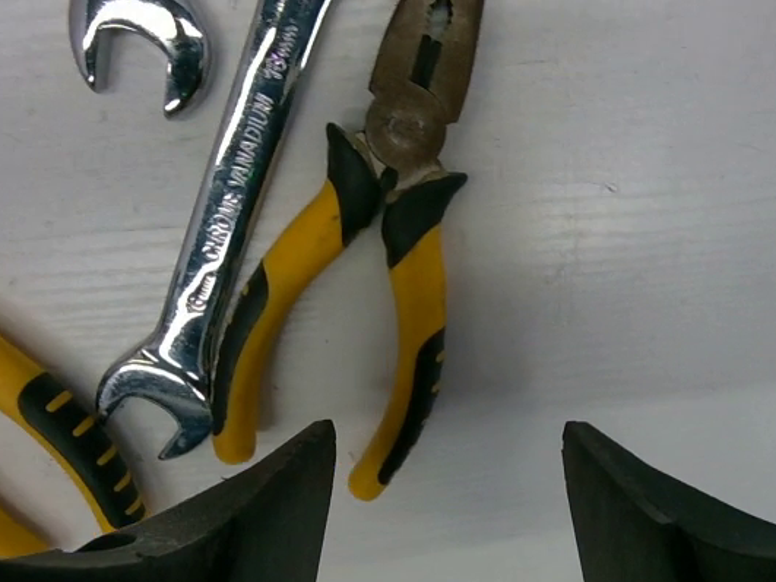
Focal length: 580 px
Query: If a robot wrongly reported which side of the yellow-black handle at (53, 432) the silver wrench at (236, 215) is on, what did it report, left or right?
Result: left
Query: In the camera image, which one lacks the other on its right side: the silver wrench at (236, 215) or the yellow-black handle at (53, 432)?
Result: the silver wrench
